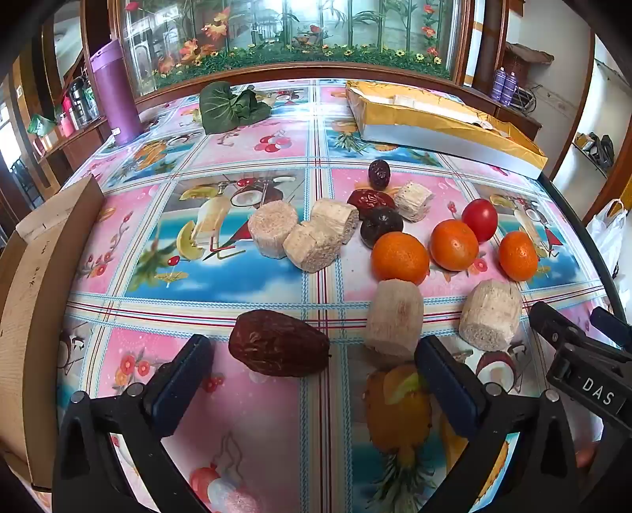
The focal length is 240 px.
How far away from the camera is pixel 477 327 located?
0.096 metres

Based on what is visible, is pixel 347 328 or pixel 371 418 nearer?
pixel 371 418

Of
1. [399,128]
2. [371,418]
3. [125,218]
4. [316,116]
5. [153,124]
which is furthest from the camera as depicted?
[153,124]

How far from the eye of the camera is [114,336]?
109mm

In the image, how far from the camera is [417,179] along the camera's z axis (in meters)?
0.197

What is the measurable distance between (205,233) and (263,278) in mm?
61

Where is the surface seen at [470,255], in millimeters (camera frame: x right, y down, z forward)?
(94, -6, 125)

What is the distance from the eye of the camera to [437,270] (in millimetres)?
140

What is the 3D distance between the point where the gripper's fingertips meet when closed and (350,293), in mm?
28

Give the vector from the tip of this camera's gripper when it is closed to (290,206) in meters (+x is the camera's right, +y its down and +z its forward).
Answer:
(-0.014, -0.069, 0.007)

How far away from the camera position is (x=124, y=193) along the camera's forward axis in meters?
0.200

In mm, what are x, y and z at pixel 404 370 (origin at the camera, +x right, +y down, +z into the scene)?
(43, 51, 105)

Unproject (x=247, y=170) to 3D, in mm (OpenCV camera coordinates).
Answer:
(-61, -86, 203)

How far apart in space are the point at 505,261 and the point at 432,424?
115 millimetres

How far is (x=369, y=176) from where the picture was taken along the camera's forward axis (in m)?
0.181

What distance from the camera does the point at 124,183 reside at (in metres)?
0.213

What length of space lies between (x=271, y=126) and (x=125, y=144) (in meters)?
0.300

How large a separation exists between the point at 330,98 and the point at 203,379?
16.95 inches

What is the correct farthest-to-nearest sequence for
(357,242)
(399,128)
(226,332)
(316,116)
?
(316,116)
(399,128)
(357,242)
(226,332)

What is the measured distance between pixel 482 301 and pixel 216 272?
0.149m

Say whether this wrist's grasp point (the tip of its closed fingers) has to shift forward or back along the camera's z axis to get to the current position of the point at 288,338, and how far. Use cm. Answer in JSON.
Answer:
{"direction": "back", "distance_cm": 3.7}

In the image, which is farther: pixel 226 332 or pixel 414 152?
pixel 414 152

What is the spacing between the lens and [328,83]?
37.4 centimetres

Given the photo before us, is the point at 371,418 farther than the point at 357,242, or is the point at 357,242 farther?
the point at 357,242

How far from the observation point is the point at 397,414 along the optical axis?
92 mm

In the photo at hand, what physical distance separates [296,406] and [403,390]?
0.166 feet

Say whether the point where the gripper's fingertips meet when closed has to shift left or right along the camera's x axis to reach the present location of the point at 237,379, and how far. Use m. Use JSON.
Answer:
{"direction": "left", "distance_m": 0.036}
